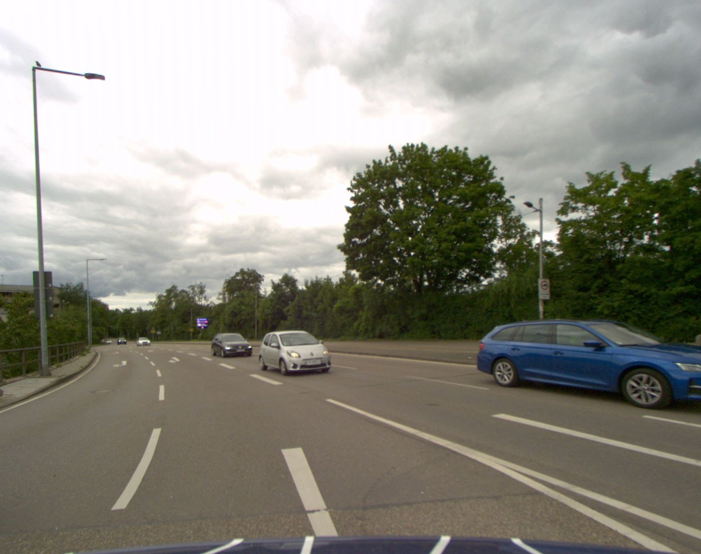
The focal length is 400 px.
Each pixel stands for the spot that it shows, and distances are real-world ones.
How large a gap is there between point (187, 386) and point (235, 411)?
15.6 ft

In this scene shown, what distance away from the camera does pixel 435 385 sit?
33.5 feet

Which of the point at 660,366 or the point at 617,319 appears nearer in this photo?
the point at 660,366

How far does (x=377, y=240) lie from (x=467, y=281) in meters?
8.50

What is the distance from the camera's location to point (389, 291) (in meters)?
38.0

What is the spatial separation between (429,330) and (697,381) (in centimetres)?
2748

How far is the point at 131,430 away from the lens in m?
6.33

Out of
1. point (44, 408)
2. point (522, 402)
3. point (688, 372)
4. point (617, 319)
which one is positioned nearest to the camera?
point (688, 372)

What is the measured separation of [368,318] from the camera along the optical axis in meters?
39.4

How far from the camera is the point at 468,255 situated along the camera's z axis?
94.1 ft

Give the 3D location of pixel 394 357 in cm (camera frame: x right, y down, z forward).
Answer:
(192, 367, 1819)

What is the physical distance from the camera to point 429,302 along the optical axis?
32433 millimetres

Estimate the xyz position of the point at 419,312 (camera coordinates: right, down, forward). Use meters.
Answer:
(5.41, 3.01, 33.58)

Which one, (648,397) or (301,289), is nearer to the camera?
(648,397)

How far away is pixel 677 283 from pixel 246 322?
58.3m

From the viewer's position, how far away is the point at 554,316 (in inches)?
985

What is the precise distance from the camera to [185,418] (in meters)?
7.04

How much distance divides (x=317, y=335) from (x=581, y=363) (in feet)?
137

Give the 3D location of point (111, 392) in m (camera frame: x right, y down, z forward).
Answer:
(-7.15, 3.39, 10.99)

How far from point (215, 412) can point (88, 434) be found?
2259 mm

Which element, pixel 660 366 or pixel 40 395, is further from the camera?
pixel 40 395

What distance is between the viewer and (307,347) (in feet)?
44.8

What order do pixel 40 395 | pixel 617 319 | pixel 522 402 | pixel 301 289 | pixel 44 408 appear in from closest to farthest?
1. pixel 522 402
2. pixel 44 408
3. pixel 40 395
4. pixel 617 319
5. pixel 301 289
